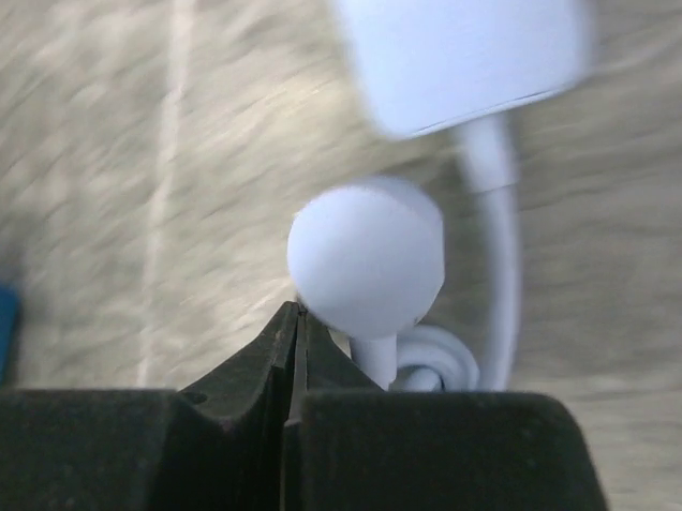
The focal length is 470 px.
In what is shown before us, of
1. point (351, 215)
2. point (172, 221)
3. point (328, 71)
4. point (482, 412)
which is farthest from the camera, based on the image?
point (172, 221)

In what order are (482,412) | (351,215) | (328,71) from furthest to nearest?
(328,71), (351,215), (482,412)

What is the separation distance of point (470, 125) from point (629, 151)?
3.9cm

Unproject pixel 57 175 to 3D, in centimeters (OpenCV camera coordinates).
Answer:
(-10.0, -2.8, 15.7)

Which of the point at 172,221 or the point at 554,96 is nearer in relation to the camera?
the point at 554,96

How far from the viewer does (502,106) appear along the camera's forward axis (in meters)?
0.109

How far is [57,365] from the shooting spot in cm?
19.0

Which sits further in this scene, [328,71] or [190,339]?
[190,339]

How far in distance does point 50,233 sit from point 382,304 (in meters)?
0.135

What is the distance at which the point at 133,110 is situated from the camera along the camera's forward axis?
5.62 inches

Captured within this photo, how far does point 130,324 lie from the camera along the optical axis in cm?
17.3

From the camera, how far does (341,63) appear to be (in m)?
0.125

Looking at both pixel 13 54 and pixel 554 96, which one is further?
pixel 13 54

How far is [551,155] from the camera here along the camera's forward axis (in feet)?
0.399

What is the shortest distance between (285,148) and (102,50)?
6.5 centimetres

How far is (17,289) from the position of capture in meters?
0.180

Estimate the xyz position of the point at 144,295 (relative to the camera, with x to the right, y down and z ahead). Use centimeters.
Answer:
(-7.2, 1.4, 16.6)

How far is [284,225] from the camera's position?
14.5 cm

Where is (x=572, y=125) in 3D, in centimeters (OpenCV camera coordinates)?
(5.7, -3.2, 11.8)

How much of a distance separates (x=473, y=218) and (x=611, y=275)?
40mm

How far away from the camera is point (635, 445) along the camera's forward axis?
0.471 feet

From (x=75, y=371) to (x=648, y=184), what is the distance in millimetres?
211

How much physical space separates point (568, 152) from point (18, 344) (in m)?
0.218
